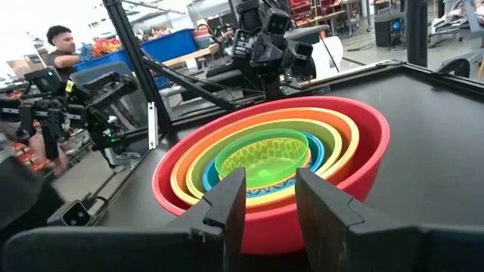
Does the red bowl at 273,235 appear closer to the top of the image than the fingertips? No.
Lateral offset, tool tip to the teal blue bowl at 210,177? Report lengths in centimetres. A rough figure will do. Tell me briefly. Should be 5 centimeters left.
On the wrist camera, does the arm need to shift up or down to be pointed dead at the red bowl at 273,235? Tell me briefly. Move down in the image.
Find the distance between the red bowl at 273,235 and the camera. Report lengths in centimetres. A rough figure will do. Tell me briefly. It's about 19 centimeters away.
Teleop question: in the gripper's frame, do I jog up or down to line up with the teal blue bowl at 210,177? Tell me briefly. You'd move down.
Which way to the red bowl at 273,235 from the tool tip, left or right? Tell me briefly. Right.
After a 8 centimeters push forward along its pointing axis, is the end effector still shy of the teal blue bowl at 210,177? yes
